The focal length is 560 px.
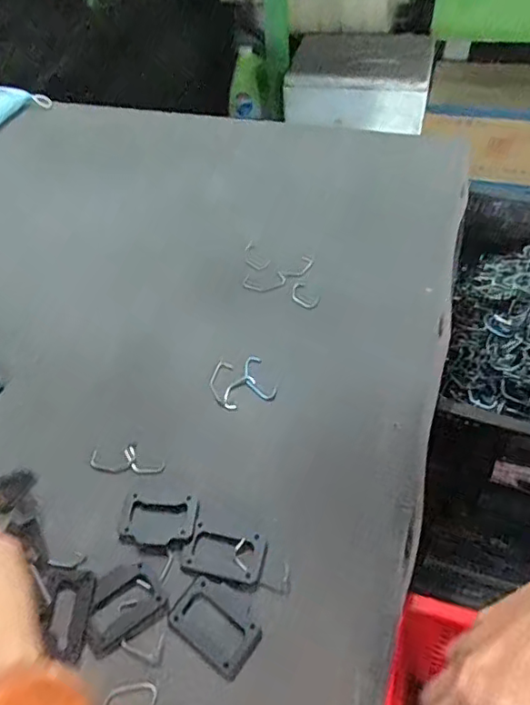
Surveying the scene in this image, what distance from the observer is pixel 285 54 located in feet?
4.94

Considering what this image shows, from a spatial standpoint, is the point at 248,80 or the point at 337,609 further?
the point at 248,80

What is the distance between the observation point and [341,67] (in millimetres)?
1872

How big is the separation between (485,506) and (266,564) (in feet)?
1.03

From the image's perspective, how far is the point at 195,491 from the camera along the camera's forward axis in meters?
0.40

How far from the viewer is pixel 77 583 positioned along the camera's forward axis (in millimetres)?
363

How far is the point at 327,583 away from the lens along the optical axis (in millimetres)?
369

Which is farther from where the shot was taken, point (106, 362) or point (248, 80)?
point (248, 80)

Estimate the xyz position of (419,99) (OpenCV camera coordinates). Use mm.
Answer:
(423, -701, 1550)

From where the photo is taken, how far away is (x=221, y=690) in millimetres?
327

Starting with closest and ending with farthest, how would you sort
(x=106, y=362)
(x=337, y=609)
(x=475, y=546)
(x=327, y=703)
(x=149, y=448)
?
(x=327, y=703), (x=337, y=609), (x=149, y=448), (x=106, y=362), (x=475, y=546)

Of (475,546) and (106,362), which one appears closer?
(106,362)

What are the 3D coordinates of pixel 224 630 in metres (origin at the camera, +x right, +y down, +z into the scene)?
(-0.026, 0.165, 0.345)

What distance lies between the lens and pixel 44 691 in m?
0.24

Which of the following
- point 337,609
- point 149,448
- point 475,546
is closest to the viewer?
point 337,609

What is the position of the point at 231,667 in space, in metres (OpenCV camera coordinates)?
(-0.021, 0.180, 0.334)

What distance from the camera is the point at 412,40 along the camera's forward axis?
66.11 inches

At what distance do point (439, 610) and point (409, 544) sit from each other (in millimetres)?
42

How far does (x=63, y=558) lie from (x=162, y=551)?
0.07 meters

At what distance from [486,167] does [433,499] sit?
149.3 cm

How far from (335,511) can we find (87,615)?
175 mm

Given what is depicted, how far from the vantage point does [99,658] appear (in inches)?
13.23
